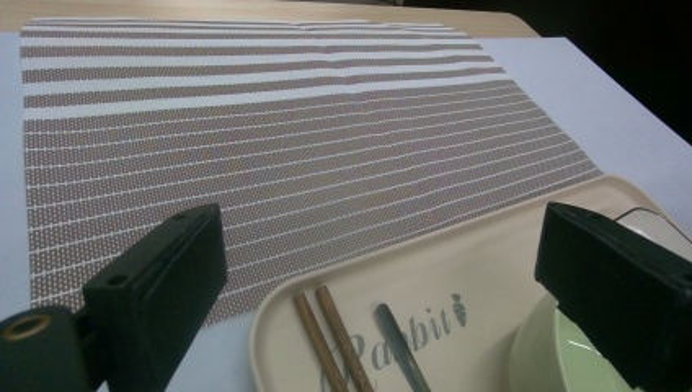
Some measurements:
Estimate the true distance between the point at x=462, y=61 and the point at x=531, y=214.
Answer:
Approx. 21.3 centimetres.
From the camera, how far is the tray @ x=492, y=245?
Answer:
Approx. 25.5 centimetres.
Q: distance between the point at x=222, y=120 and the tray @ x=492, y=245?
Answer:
Approx. 21.4 centimetres.
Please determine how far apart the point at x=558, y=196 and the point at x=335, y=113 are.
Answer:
Approx. 20.3 centimetres.
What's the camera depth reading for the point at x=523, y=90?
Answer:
Approx. 41.1 centimetres.
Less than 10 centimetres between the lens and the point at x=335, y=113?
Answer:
Nope.
